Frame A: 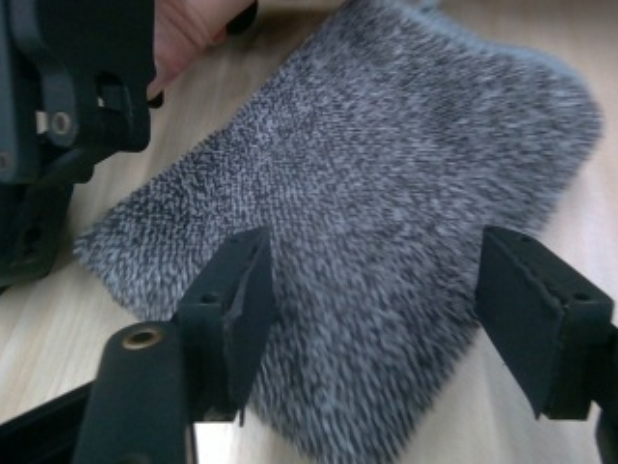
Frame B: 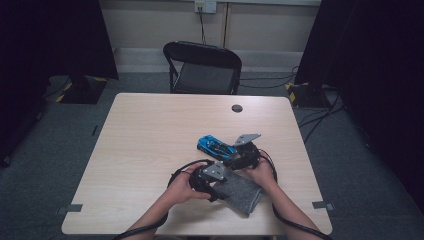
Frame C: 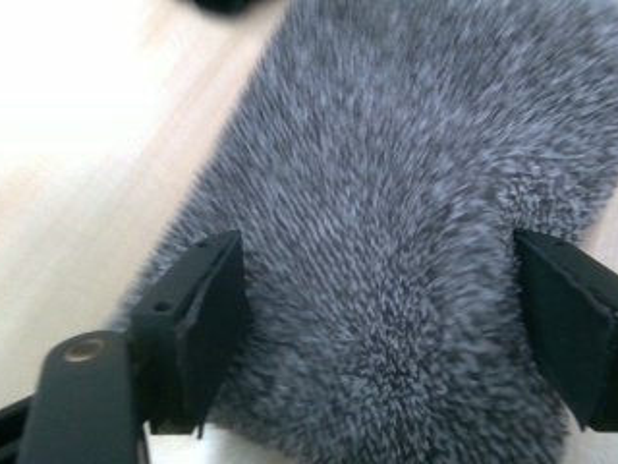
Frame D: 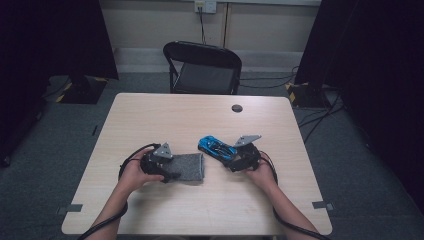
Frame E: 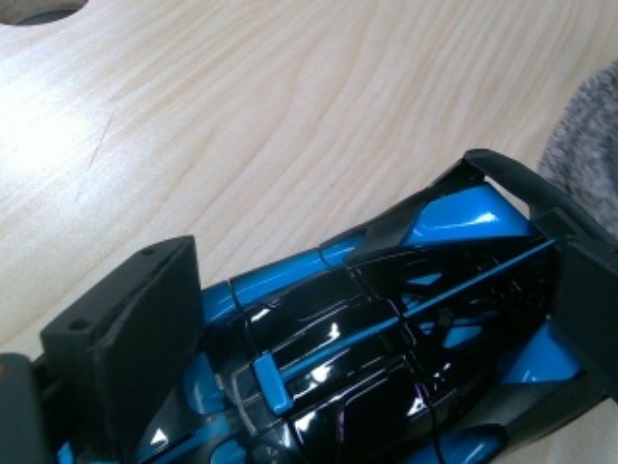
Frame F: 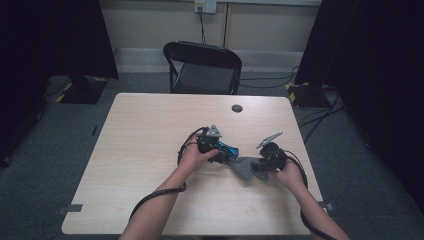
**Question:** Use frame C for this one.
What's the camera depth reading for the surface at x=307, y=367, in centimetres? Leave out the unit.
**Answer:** 9.1

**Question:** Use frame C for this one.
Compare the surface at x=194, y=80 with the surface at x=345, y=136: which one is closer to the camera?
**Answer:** surface at x=345, y=136

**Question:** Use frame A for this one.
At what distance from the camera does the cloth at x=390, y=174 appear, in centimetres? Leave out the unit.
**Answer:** 12.6

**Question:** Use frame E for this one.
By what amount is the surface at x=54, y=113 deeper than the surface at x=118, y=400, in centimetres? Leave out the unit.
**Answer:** 11.1

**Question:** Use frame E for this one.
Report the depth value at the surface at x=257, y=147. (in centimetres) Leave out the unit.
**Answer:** 16.4

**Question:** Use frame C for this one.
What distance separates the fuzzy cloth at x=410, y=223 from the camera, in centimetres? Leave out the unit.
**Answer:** 10.0

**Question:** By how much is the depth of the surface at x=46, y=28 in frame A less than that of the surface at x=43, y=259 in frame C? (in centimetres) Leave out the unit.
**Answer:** 4.9

